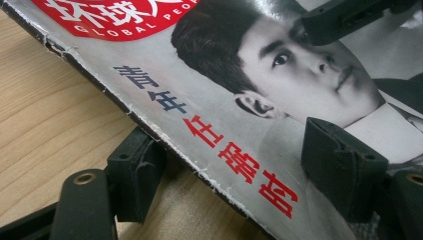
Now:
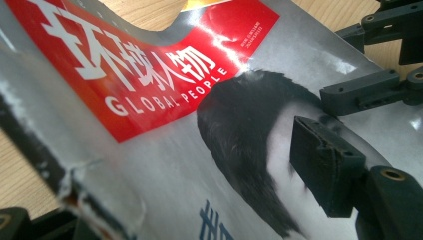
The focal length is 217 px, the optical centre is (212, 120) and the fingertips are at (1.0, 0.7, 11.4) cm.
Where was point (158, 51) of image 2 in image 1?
out of view
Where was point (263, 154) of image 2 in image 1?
[237, 45]
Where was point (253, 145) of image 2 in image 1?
[229, 39]
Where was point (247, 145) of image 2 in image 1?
[222, 39]
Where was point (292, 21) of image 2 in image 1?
out of view
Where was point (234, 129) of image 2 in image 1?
[212, 29]
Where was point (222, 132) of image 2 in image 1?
[199, 32]
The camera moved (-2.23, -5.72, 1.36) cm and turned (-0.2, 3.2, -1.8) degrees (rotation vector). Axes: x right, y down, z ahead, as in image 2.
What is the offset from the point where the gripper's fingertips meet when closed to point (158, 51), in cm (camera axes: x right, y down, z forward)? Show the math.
Match in image 1: out of view, so can't triangulate
Depth ≈ 13.3 cm
Right of the camera = (x − centre x) × depth ÷ focal length = (158 − 212) × 13.3 ÷ 217 = -3.3 cm
Down from the camera = (y − centre y) × depth ÷ focal length = (51 − 120) × 13.3 ÷ 217 = -4.2 cm
Offset = (right, down, depth) − fingertips = (-3.3, -4.2, 13.3) − (1.0, 0.7, 11.4) = (-4.3, -4.9, 1.9) cm
Would the fingertips close on that exact spot? no
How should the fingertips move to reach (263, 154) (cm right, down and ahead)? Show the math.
Match in image 1: (237, 45)
Lens distortion: small
Corrected for the turn = (237, 45) rotated by (0.2, -3.2, 1.8) degrees = (227, 45)
Disparity in y = 45 − 154 = -109 px
Pixels from centre = 45 − 120 = -75 px
Depth = (focal length × move down − pixels from centre × move ahead) ÷ disparity = (217 × (-5.72) − (-75) × 1.36) ÷ (-109) = (-1241.24 − (-102)) ÷ (-109) = -1139.24 ÷ (-109) = 10.5 cm
Right of the camera = (x − centre x) × depth ÷ focal length = (263 − 212) × 10.5 ÷ 217 = 2.5 cm
Down from the camera = (y − centre y) × depth ÷ focal length = (154 − 120) × 10.5 ÷ 217 = 1.6 cm
Offset = (right, down, depth) − fingertips = (2.5, 1.6, 10.5) − (1.0, 0.7, 11.4) = (1.5, 0.9, -0.9) cm
Would the fingertips close on that exact spot? yes
